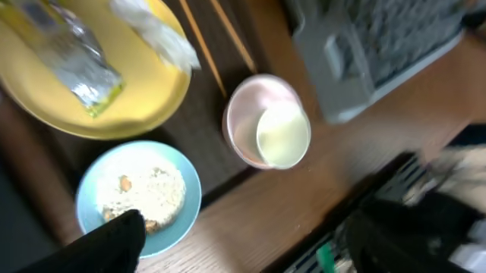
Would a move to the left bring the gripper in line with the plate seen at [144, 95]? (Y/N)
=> Y
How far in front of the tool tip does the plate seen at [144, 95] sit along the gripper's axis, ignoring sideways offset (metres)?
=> 0.215 m.
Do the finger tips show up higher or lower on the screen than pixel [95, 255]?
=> Higher.
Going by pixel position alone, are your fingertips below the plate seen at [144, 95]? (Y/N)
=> Y.
